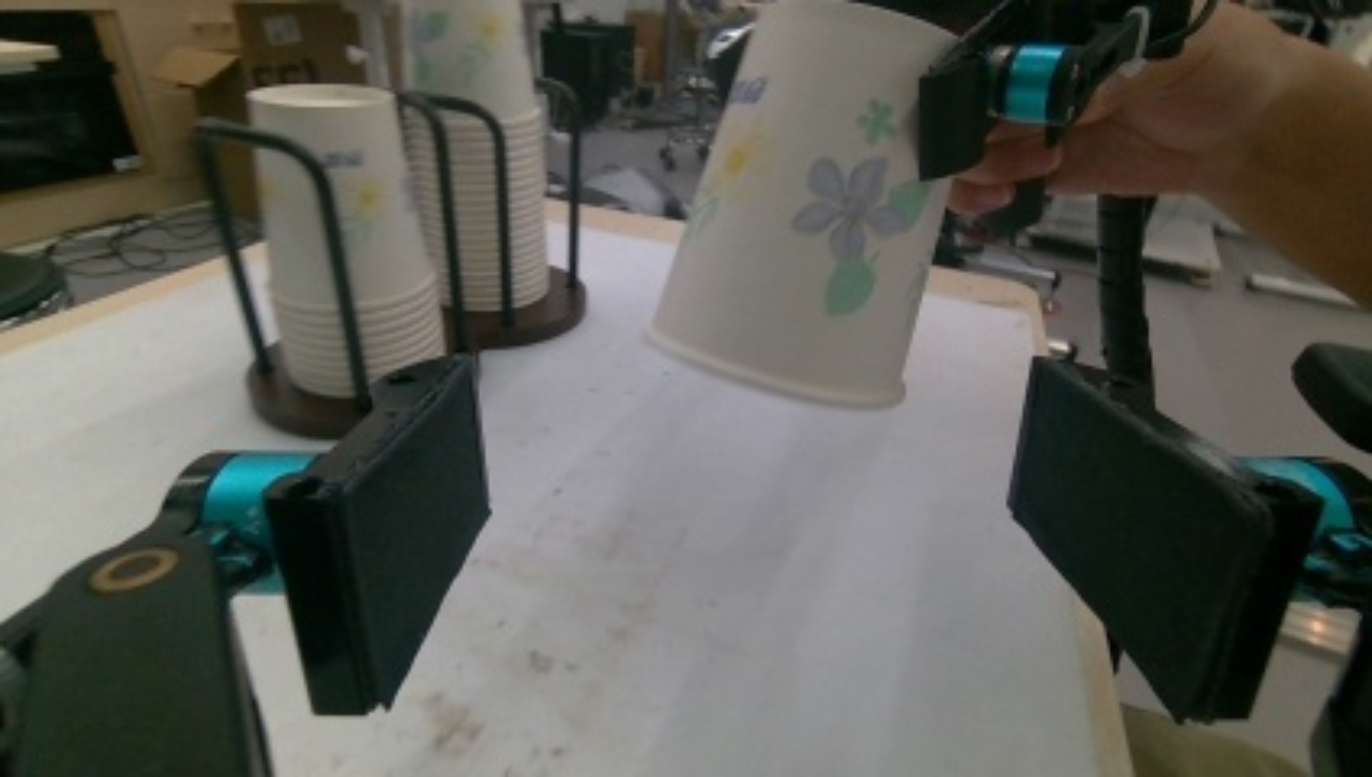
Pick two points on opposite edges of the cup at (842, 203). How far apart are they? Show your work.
Real size ≈ 5.3 cm
Edges: (709, 165), (936, 230)
Apparent size = √((936 - 709)² + (230 - 165)²) = 236 px
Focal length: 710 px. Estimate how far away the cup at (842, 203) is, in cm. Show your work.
Depth = focal length · real size / apparent size = 710 · 5.3 / 236 = 15.9 cm
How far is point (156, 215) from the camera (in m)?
2.47
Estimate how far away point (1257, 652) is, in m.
0.07
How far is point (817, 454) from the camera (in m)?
0.33
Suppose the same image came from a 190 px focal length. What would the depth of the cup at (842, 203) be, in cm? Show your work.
Depth = focal length · real size / apparent size = 190 · 5.3 / 236 = 4.3 cm
